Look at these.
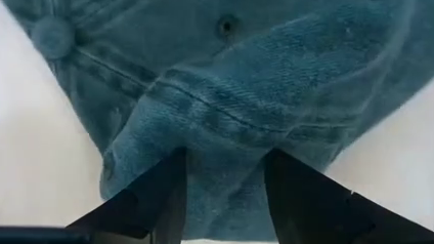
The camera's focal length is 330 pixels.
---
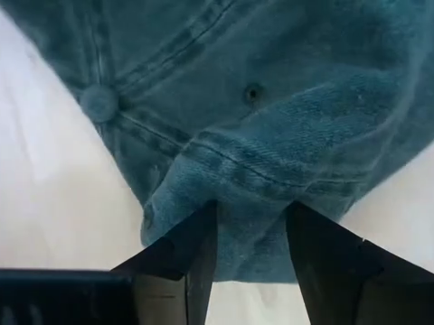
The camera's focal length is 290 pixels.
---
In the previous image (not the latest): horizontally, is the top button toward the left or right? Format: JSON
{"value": "left"}
